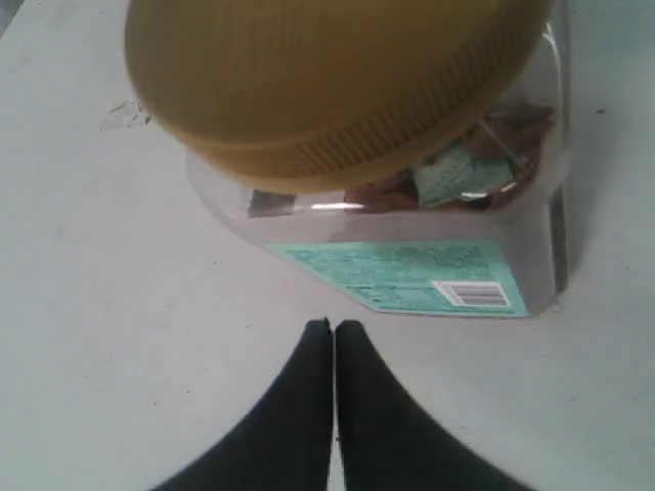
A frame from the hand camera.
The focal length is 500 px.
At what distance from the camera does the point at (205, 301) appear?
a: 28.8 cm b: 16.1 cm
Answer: a: 28.8 cm
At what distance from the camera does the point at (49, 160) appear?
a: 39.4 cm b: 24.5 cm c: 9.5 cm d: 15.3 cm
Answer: a: 39.4 cm
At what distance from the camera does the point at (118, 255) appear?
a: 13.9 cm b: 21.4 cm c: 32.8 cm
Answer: c: 32.8 cm
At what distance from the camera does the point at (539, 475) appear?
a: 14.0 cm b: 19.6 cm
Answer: b: 19.6 cm
